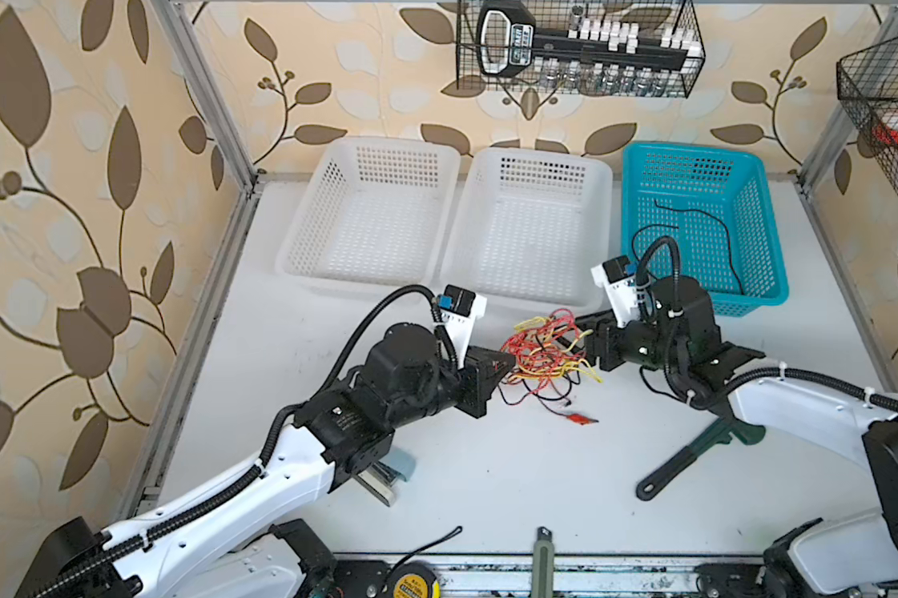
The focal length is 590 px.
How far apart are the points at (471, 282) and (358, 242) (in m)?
0.237
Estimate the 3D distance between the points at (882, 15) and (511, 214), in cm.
71.5
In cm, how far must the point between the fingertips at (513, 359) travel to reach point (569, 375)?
7.6
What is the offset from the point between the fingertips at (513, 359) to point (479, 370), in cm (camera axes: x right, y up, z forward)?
-4.2, 1.0, -10.4
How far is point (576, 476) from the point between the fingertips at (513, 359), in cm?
22.4
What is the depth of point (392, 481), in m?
0.822
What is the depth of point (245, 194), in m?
1.269
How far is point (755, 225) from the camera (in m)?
1.054
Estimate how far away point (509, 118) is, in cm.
114.1
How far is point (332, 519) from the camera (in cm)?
83.3
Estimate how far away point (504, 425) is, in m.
0.902
